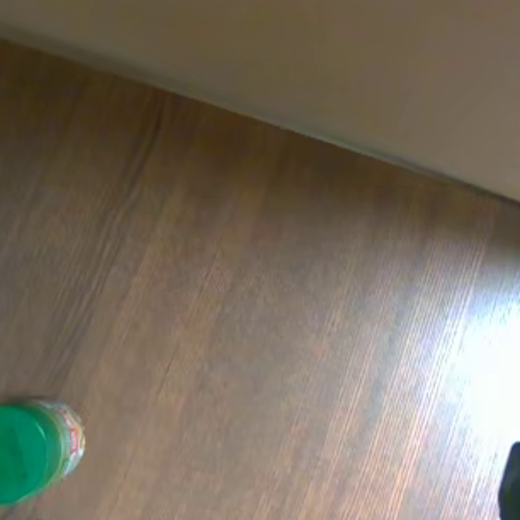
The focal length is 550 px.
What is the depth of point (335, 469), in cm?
43.6
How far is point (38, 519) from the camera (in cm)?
44.6
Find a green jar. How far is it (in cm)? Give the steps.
Location: (24, 439)
Edges: (12, 403), (28, 497)
Apparent span = √((28 - 12)² + (497 - 403)²) = 95 px
Physical span ≈ 6.3 cm
Distance from the camera = focal length × physical span / apparent span = 550 × 6.3 / 95 = 36.5 cm
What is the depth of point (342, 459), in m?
0.437
